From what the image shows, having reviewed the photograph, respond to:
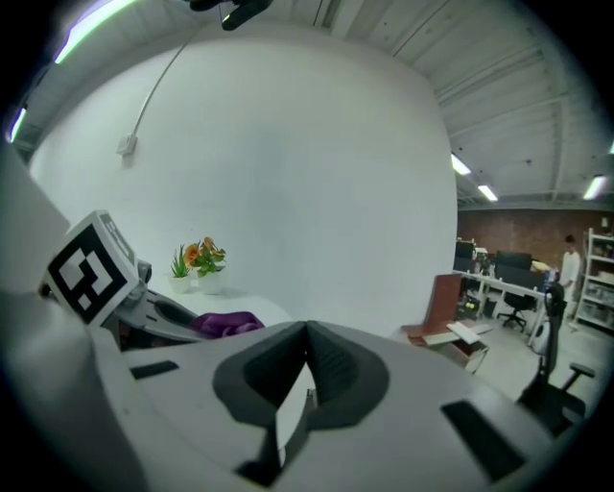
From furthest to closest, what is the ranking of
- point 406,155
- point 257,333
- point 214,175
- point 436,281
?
point 436,281
point 406,155
point 214,175
point 257,333

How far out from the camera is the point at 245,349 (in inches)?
2.52

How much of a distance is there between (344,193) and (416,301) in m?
0.769

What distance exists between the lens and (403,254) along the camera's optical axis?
667mm

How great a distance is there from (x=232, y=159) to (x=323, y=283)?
0.600m

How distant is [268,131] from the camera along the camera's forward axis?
0.467 m

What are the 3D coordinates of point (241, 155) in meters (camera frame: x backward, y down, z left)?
(-0.461, -0.345, 0.250)

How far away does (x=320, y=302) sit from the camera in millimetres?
584

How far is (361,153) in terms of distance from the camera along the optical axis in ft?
1.853

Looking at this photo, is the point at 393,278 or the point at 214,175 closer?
the point at 214,175

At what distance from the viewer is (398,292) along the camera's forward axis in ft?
2.238

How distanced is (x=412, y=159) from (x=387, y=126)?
8.94 inches

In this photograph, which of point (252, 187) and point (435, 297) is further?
point (435, 297)

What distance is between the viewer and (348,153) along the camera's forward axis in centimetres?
55.1

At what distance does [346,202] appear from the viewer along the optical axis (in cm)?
57.1

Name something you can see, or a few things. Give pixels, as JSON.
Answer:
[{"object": "cloth", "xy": [225, 323]}]

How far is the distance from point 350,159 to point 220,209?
56.4 cm

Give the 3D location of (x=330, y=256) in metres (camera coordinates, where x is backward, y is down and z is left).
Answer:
(-0.576, 0.035, -0.090)
